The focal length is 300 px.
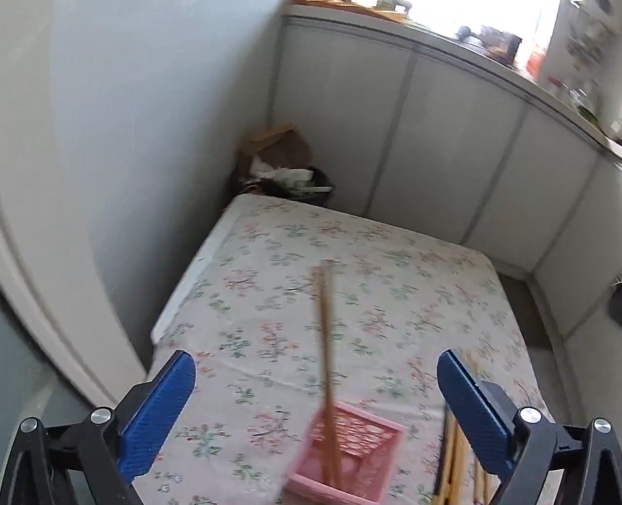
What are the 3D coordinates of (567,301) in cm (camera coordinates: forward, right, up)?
(80.3, 96.3, -16.4)

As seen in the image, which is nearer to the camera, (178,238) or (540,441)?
(540,441)

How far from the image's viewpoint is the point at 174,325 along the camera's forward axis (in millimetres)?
351

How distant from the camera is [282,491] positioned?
0.23m

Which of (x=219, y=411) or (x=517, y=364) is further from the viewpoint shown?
(x=517, y=364)

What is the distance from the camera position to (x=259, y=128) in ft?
2.88

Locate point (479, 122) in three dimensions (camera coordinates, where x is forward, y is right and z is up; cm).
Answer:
(78.3, 53.6, 42.7)

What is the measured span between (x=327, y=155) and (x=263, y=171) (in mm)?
310

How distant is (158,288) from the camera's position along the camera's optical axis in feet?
1.71

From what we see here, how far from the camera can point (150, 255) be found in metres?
0.47

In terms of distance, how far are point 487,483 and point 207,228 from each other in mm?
759

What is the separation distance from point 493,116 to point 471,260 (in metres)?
0.54

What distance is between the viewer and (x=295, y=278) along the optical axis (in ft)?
1.51

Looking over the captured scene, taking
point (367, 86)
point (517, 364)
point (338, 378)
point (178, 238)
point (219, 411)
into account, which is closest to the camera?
point (219, 411)

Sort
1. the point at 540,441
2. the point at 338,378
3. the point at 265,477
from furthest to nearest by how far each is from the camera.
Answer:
the point at 338,378, the point at 265,477, the point at 540,441

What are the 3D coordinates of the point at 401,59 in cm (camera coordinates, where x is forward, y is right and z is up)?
(72.9, 26.4, 58.5)

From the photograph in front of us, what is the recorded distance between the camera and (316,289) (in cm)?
44.8

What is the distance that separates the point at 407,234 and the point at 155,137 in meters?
0.51

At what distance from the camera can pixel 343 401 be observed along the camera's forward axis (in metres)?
0.32

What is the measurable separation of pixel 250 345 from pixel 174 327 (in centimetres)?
10.3

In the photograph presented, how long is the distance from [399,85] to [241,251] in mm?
707

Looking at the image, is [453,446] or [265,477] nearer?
[265,477]

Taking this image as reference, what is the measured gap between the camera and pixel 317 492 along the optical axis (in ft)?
0.59
